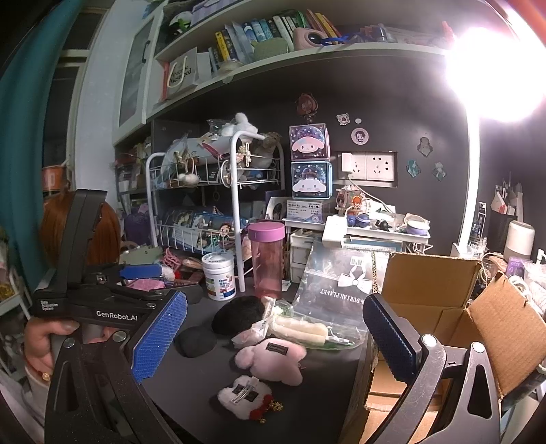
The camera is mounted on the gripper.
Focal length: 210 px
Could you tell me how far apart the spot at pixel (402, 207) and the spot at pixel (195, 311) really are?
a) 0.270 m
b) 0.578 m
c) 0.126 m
b
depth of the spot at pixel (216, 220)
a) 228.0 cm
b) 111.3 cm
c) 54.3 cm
c
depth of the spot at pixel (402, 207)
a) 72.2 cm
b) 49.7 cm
b
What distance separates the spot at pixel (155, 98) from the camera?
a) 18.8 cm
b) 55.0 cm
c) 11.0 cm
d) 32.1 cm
b
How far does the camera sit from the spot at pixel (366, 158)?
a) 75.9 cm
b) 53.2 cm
b
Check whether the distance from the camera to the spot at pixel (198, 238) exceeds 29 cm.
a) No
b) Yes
b
